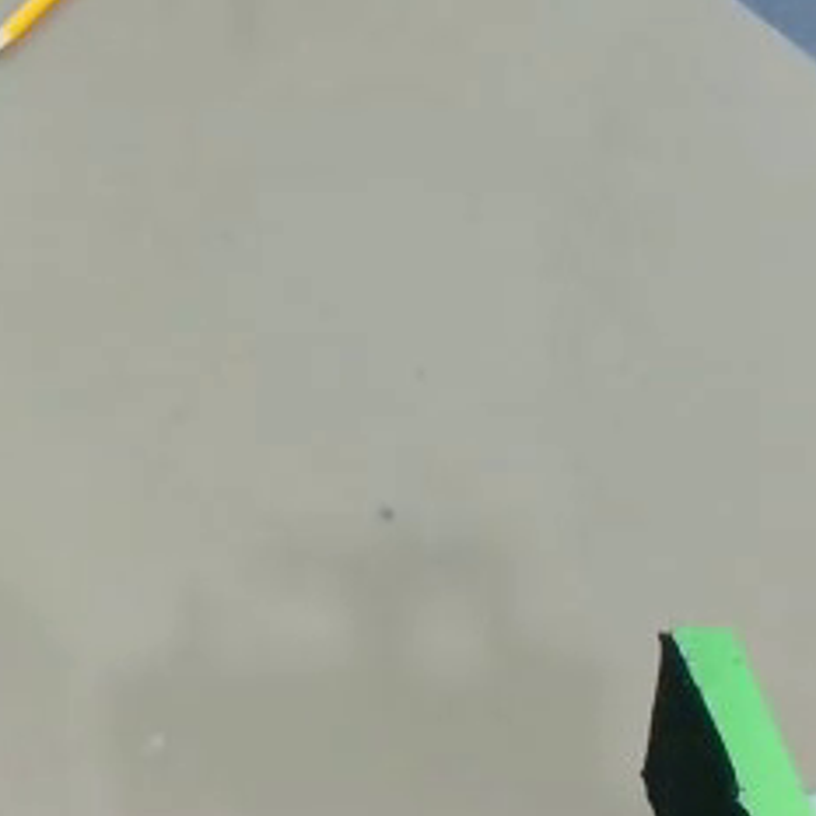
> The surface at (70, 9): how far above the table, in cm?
0.0 centimeters
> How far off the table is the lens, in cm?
44.7 centimeters
